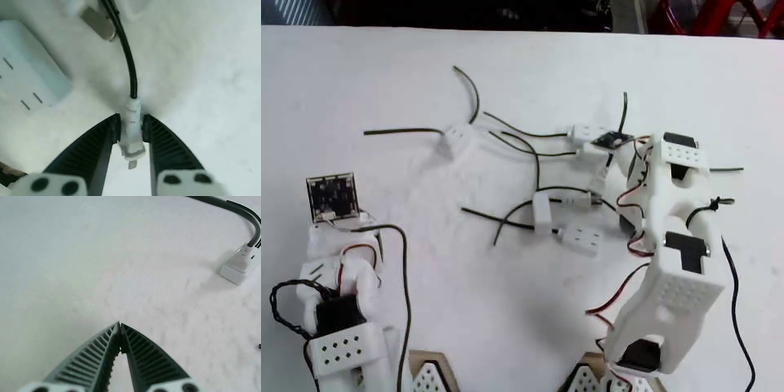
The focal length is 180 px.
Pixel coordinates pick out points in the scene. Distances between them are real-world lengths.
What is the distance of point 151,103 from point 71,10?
7.0 cm

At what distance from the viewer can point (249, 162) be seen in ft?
0.427

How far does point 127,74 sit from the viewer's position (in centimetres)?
11.1

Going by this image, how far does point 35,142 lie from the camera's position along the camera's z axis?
160 mm

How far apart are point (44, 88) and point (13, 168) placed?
5.55 inches

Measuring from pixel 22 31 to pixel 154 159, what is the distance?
0.092 m

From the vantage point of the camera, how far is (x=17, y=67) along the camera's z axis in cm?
9.2

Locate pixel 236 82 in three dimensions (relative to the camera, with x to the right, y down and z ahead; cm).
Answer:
(5.9, -0.7, 10.1)

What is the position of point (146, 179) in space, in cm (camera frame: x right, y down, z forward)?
(1.6, 7.2, 16.0)

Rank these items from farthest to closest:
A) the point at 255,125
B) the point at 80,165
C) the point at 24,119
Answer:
the point at 24,119
the point at 255,125
the point at 80,165

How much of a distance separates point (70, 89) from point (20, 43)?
0.034 metres

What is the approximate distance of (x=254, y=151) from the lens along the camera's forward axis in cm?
12.4

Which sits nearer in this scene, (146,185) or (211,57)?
(211,57)

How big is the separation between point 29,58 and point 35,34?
0.077 ft

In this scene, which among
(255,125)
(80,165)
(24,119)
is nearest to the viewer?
(80,165)

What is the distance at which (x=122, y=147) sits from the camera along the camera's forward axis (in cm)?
13.1

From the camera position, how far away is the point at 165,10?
89mm

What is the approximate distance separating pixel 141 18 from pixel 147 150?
9.2 centimetres

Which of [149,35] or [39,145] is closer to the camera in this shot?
[149,35]

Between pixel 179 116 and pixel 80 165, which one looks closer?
pixel 80 165

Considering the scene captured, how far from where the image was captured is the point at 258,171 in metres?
0.133

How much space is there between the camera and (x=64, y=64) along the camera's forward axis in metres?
0.114

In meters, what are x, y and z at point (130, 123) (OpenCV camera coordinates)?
(0.001, 0.018, 0.120)
